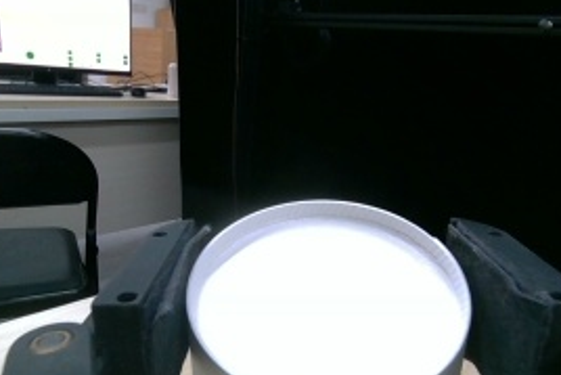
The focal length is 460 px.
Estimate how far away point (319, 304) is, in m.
0.09
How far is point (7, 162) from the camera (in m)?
0.84
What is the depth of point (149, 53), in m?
2.08
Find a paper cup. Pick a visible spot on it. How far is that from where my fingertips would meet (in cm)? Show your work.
Where the fingertips would meet: pixel (317, 254), depth ≈ 11.4 cm
Paper cup: pixel (329, 292), depth ≈ 8.9 cm
Ahead = object depth - fingertip depth = 8.9 - 11.4 = -2.5 cm
Right of the fingertips ≈ 0.0 cm
Down from the fingertips ≈ 0.6 cm
Distance = √(ahead² + right² + down²) = √((-2.5)² + 0.0² + 0.6²) = 2.6 cm
